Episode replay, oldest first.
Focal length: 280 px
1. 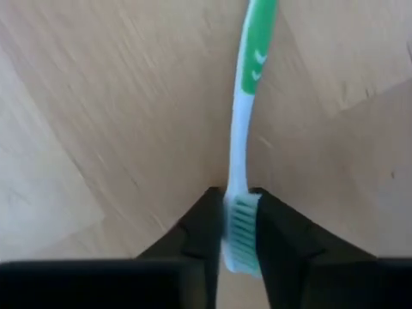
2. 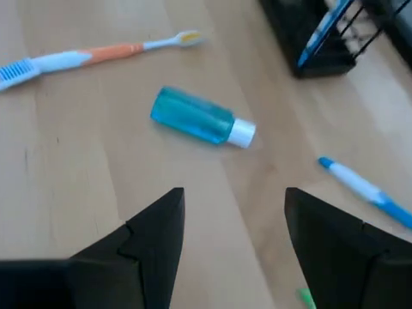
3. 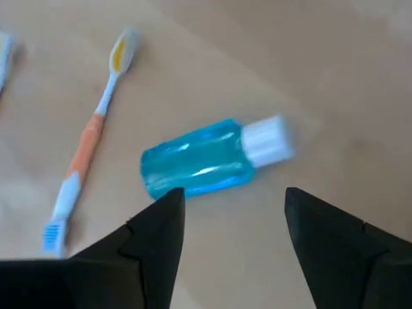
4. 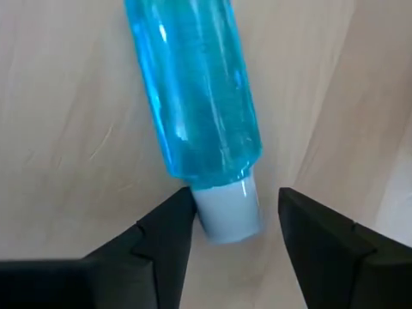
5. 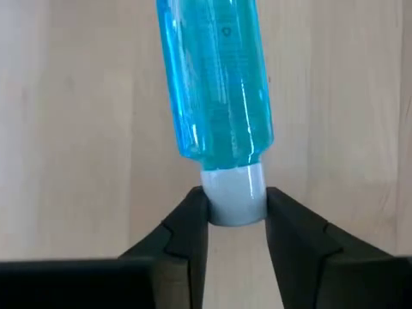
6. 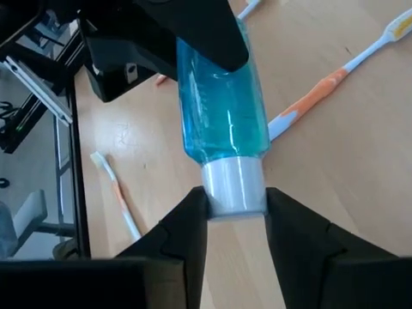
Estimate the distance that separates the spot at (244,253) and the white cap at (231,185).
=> About 6.6 inches, straight-line.
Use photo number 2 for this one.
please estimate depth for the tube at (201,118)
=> Around 9.5 inches.
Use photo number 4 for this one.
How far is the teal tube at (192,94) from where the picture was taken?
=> 3.3 inches or so.
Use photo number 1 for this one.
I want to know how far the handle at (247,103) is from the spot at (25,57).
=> Roughly 3.1 inches.
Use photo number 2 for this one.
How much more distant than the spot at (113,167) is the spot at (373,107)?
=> 3.3 inches farther.
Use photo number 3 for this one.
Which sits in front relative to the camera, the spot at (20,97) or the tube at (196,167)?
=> The tube at (196,167) is in front.
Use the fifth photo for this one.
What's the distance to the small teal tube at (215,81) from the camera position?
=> Depth: 3.4 inches.
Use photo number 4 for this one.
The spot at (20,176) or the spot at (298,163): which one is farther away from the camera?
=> That would be the spot at (298,163).
